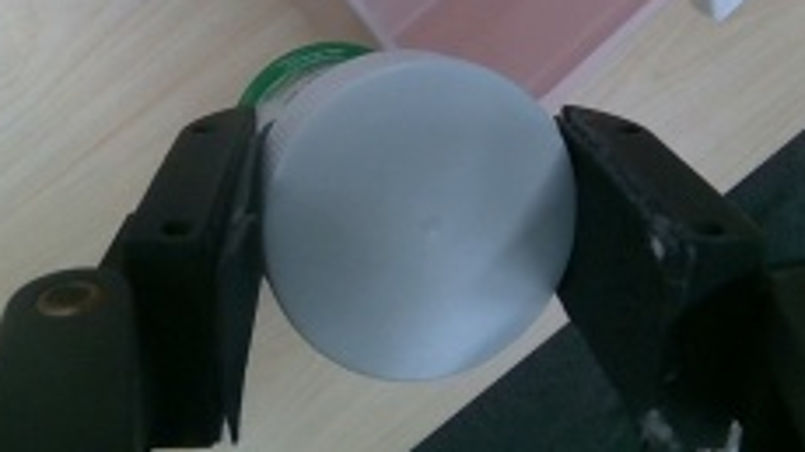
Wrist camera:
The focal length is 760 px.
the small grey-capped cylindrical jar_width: 4 cm.
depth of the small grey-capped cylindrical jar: 9 cm.
